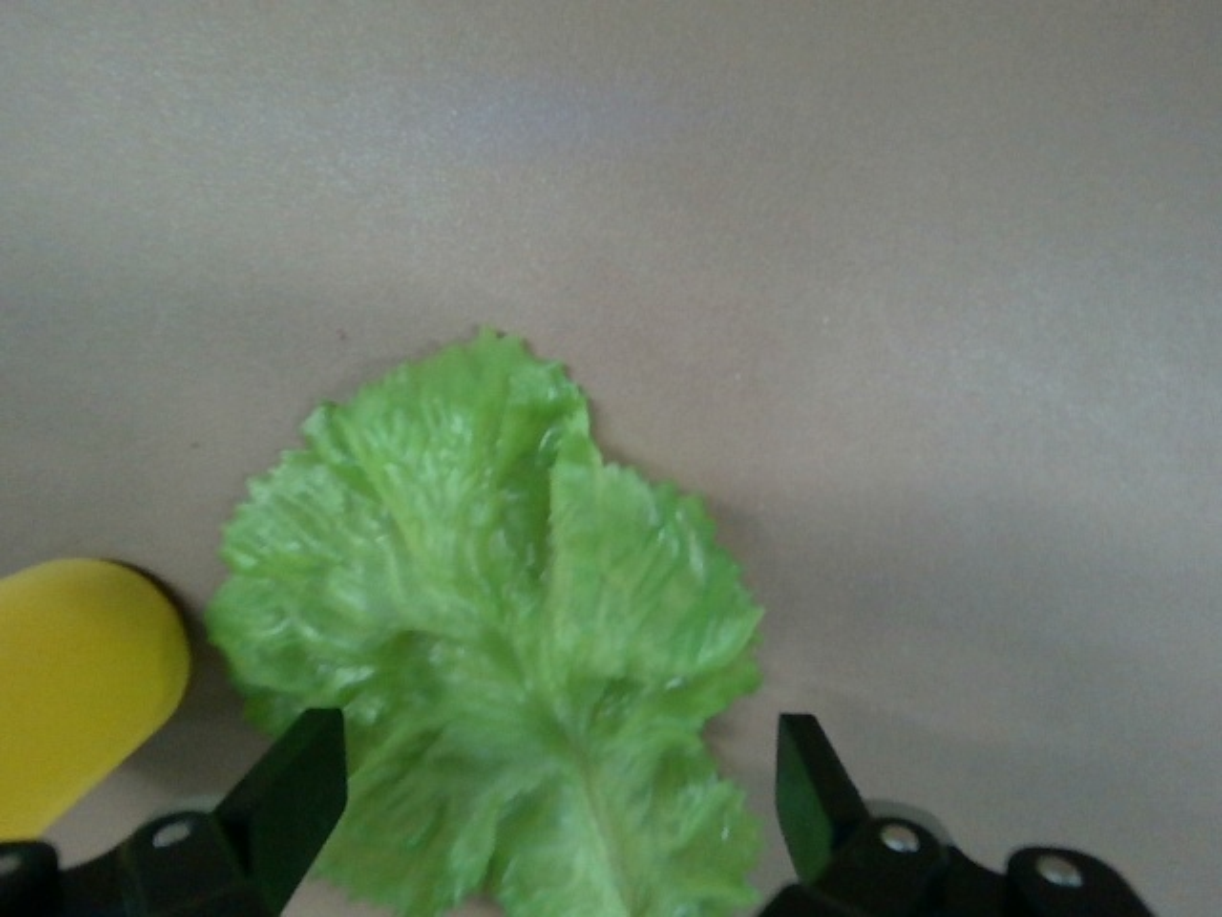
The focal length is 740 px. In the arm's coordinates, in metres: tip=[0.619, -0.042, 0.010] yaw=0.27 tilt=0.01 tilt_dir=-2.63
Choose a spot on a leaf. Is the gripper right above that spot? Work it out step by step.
Leaf: at (501, 652)
Spot straight below the gripper: (567, 729)
Gap right in the picture ≈ -0.014 m
Gap up in the picture ≈ 0.017 m
Picture right, in the arm's axes = (cos(yaw), sin(yaw)) = (cos(0.27), sin(0.27)) = (0.964, 0.267)
Picture up, in the arm's axes = (-sin(yaw), cos(yaw)) = (-0.267, 0.964)
Move = gap right × picture right + gap up × picture up = -0.014 × (0.964, 0.267) + 0.017 × (-0.267, 0.964) = (-0.018, 0.013) m
New position = tip + move = (0.619, -0.042) + (-0.018, 0.013) = (0.601, -0.029) m
Length of the move = √((-0.018)² + 0.013²) = 0.022 m
Lined up (within 0.02 m)? 0.022 ≥ 0.02, so no
